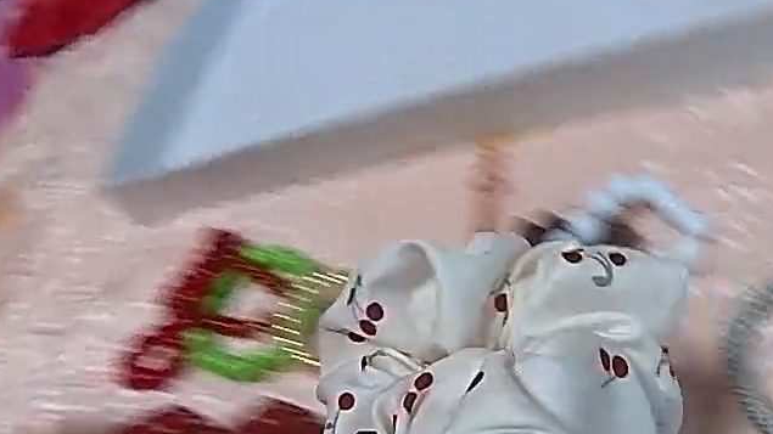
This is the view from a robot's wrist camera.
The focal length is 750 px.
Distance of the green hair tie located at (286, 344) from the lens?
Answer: 10.5 inches
